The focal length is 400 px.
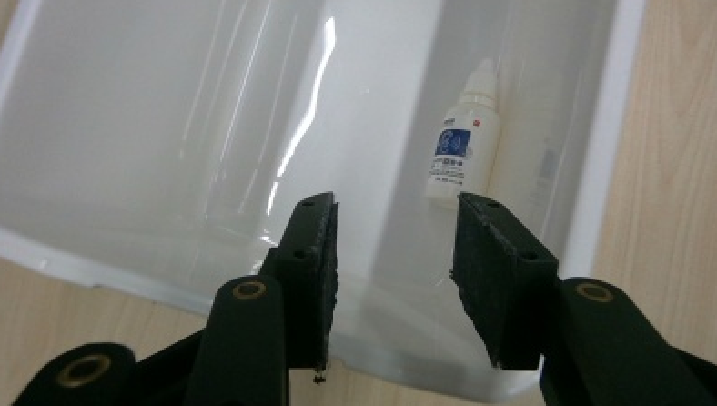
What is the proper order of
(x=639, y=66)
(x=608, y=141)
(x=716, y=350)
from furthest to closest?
(x=639, y=66)
(x=716, y=350)
(x=608, y=141)

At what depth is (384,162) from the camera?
0.238m

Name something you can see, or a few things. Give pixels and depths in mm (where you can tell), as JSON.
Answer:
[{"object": "small white dropper bottle", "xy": [463, 144]}, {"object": "bin", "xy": [612, 117], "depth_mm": 106}]

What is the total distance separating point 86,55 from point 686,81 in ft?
1.004

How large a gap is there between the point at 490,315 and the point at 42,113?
0.489 feet

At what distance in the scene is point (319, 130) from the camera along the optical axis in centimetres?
24.4

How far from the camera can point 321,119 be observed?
24.5 centimetres

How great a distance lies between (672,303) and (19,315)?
389 millimetres

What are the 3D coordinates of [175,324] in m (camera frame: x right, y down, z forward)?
(-0.110, 0.074, 0.239)

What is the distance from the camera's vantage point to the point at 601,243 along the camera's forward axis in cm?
22.0

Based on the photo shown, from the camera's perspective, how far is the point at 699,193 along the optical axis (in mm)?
218

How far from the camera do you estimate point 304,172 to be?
0.794 ft

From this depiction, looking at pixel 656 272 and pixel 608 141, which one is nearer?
pixel 608 141

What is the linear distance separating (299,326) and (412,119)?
18.3 centimetres

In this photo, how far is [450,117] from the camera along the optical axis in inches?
9.16

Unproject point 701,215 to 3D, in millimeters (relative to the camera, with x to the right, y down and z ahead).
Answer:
(192, 7, 217)

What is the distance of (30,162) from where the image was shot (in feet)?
0.400

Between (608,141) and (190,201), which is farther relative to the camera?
(190,201)
